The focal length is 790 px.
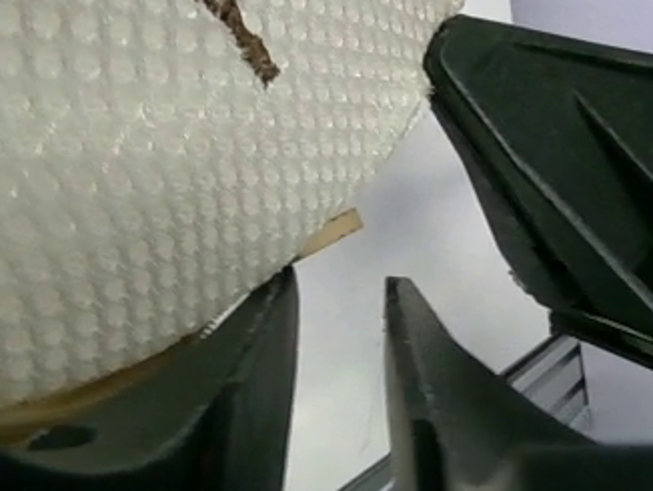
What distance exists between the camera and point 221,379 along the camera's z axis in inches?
3.83

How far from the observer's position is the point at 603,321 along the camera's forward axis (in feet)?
0.57

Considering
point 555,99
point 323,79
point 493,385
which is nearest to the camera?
point 493,385

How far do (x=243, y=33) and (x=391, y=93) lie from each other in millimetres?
46

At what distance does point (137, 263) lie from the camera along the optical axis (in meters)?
0.10

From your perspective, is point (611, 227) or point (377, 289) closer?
point (611, 227)

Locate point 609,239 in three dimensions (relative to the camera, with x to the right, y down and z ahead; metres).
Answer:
(0.062, -0.001, 0.170)

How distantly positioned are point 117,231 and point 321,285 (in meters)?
0.30

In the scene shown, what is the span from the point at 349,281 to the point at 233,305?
28.4 centimetres

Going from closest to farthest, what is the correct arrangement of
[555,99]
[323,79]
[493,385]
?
[493,385] → [323,79] → [555,99]

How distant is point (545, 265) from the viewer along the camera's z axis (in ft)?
0.58

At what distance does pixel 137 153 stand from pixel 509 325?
512 mm

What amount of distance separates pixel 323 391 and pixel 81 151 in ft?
1.03

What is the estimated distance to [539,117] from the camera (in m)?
0.16

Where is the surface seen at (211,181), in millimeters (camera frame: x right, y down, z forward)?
(-15, -9, 104)

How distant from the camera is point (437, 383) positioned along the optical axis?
0.09 meters

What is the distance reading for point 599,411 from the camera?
68.3 centimetres

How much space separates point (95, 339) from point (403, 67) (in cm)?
7.5

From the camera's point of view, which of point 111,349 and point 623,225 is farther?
point 623,225

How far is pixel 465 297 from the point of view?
20.35 inches

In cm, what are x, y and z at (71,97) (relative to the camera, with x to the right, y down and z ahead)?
(-2.6, -1.5, 8.1)

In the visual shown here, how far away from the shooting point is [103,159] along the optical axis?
0.09 meters

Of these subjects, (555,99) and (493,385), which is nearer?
(493,385)
